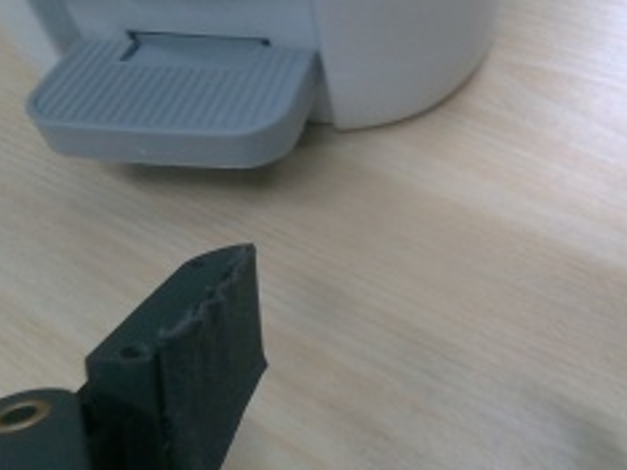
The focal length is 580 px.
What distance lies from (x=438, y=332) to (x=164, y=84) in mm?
92

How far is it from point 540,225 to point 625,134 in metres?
0.047

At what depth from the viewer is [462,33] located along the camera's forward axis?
15.6cm

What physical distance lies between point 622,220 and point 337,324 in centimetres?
8.0

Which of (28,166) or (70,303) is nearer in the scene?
(70,303)

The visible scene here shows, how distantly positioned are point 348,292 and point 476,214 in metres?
0.041

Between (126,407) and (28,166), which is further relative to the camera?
(28,166)

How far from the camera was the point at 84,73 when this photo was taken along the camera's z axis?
161mm

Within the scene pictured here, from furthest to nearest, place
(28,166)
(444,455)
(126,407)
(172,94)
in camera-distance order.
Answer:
(28,166) → (172,94) → (444,455) → (126,407)

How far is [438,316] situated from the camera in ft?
0.441

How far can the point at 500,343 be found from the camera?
0.420ft

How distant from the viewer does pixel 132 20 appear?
0.166 metres

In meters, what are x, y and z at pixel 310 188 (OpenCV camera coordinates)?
(0.000, -0.013, 0.166)

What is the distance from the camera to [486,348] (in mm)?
128

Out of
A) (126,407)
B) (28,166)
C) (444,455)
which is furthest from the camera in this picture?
(28,166)

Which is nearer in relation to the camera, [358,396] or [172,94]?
[358,396]

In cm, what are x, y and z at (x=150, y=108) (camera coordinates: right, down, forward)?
(-3.8, -3.1, 14.8)

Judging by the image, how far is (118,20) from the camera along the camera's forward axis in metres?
0.167

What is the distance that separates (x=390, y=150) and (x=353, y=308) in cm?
5.5

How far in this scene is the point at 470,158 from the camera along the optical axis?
165 millimetres

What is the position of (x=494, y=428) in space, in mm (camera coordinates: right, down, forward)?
(38, 40, 116)

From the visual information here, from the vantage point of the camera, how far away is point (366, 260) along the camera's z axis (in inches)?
5.82

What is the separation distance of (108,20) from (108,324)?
83 mm
